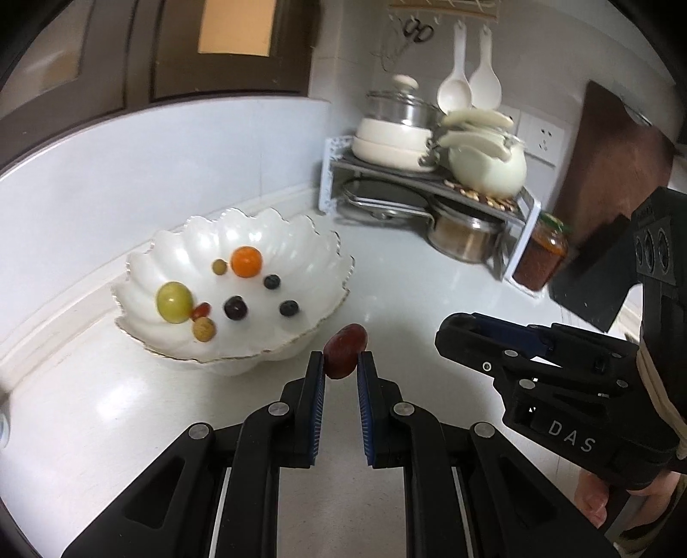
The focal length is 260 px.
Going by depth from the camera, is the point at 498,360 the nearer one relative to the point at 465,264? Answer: Yes.
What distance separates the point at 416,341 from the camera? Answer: 30.3 centimetres.
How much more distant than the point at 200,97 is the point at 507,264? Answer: 10.3 centimetres.
